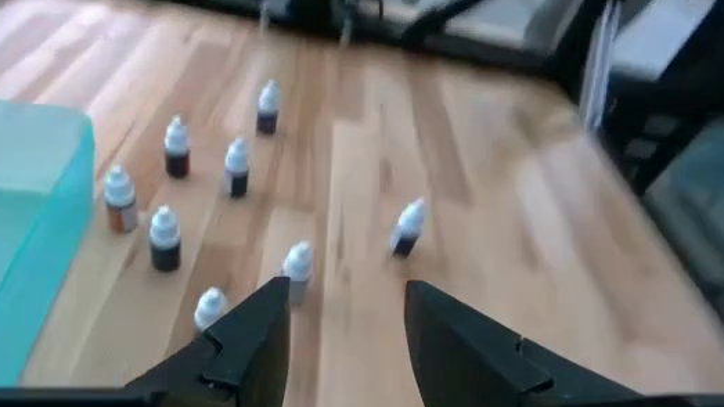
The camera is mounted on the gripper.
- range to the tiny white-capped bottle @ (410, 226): 0.320 m
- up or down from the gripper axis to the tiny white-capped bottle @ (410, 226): down
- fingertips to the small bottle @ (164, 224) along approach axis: 0.153 m
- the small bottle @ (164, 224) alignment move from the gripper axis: 0.101 m to the left, 0.035 m down
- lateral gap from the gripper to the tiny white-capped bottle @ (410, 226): 0.056 m to the right
